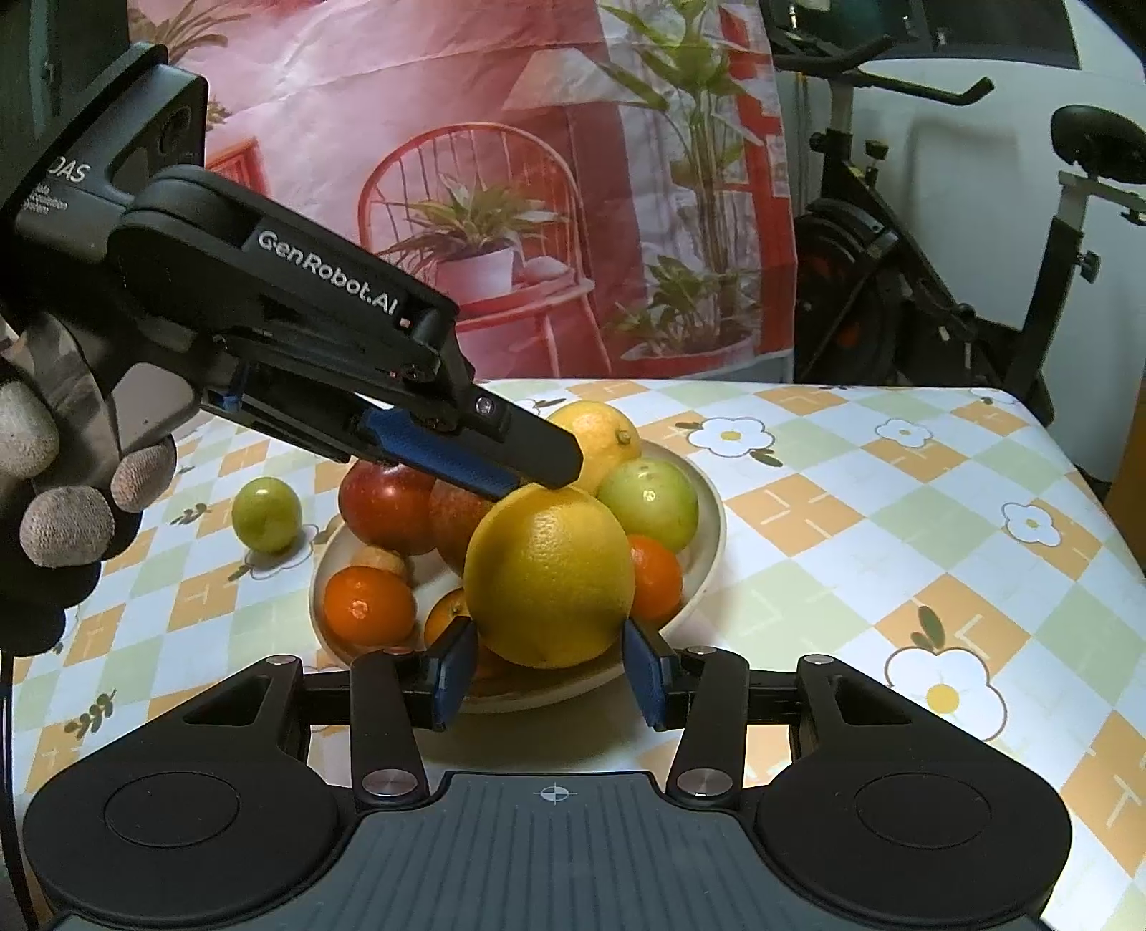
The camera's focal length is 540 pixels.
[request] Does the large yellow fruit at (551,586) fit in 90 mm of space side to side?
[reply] yes
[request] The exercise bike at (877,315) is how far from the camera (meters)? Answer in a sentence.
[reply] In this image, the depth of the exercise bike at (877,315) is roughly 0.96 m.
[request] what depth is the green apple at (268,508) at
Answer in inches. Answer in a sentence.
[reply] Seen from the camera, the green apple at (268,508) lies at a depth of 12 in.
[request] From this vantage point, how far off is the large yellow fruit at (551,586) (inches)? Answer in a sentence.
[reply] Looking through the camera, the large yellow fruit at (551,586) is about 6 in away.
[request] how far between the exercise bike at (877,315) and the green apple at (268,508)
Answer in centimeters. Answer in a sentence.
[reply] Going straight from the exercise bike at (877,315) to the green apple at (268,508) covers 118 cm.
